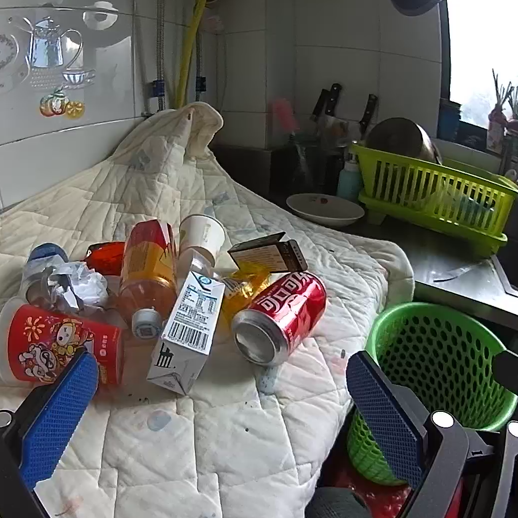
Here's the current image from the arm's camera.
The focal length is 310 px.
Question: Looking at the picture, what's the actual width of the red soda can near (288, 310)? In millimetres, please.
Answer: 63 mm wide.

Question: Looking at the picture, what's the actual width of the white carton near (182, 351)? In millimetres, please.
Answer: 41 mm wide.

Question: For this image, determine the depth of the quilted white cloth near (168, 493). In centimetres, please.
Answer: 18.3 cm or so.

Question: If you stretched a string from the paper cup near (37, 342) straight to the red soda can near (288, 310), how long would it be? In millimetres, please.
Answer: It's about 231 mm.

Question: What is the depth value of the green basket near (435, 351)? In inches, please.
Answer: Estimated at 17.7 in.

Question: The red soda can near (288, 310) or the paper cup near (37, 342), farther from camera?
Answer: The red soda can, I'd say.

